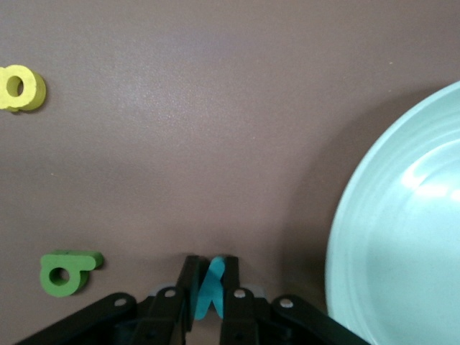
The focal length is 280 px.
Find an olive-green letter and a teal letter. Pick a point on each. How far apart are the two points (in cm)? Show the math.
Olive-green letter: at (66, 272), depth ≈ 16.2 cm
Teal letter: at (209, 289), depth ≈ 14.8 cm
Offset in the image plane ≈ 8.6 cm
Depth offset = 16.2 - 14.8 = 1.4 cm
Total distance = sqrt(offset in the image plane^2 + depth offset^2) = sqrt(8.6^2 + 1.4^2) = 8.7 cm
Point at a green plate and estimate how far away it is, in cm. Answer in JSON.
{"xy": [402, 237], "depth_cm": 14.8}
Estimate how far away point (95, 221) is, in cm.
16.3
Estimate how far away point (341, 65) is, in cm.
15.6
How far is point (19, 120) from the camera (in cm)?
16.5
